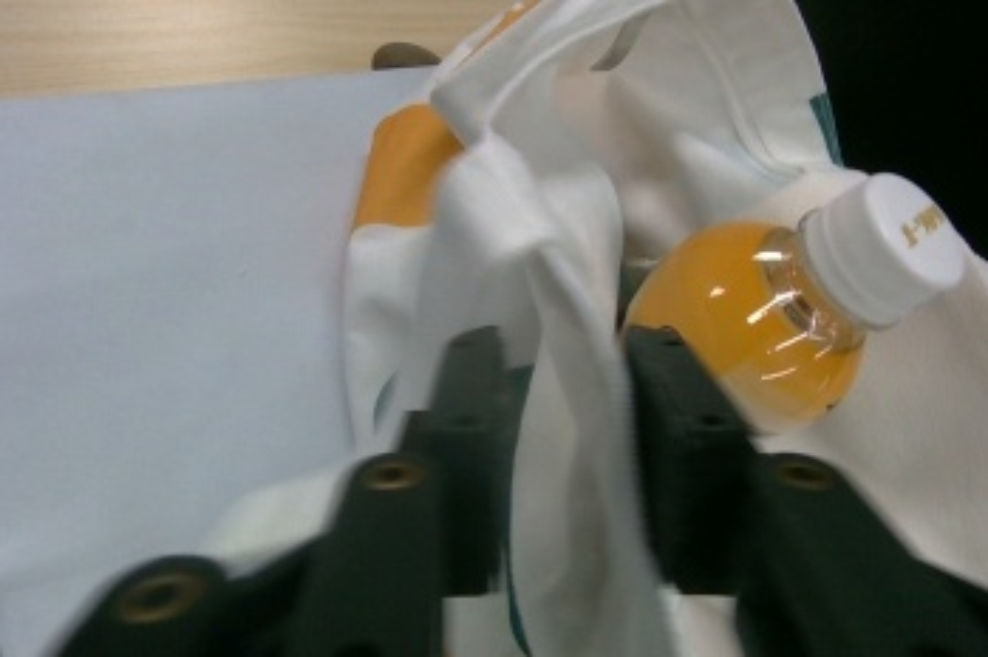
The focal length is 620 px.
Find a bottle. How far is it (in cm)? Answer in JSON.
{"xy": [771, 293], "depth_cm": 14.6}
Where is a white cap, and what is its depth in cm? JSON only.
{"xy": [884, 247], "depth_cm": 12.5}
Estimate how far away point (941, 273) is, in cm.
12.6
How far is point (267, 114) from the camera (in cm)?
27.7
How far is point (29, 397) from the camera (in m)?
0.196
